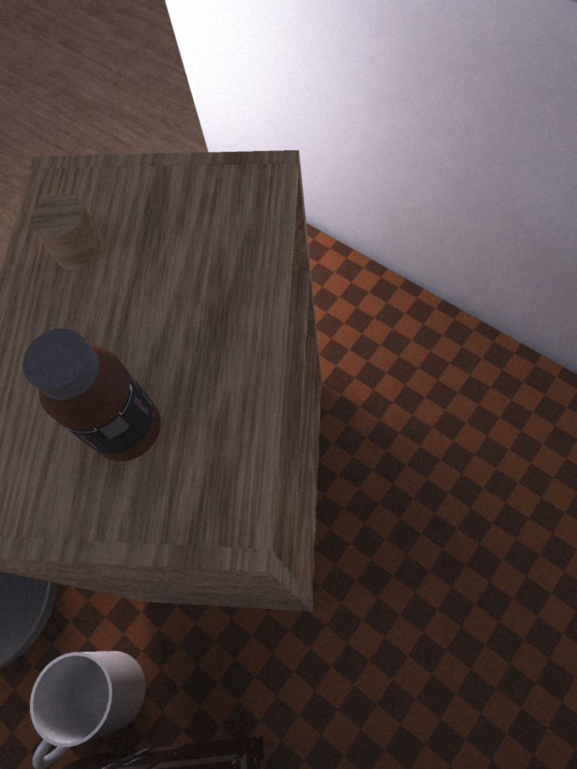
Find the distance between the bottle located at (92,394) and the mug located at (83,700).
Around 54 cm.

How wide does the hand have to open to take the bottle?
Around 4 cm, I'd say.

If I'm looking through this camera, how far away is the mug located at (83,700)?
I'd estimate 66 cm.

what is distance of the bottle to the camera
Depth: 28 cm.

